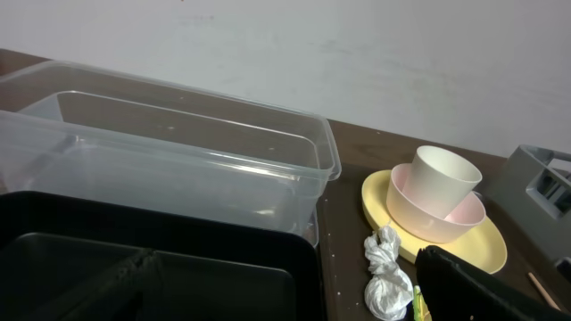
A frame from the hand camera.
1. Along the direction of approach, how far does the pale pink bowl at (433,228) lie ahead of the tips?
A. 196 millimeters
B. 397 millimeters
A
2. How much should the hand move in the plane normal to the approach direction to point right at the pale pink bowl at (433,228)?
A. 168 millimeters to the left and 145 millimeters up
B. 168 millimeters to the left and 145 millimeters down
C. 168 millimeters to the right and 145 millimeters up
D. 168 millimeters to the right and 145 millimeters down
D
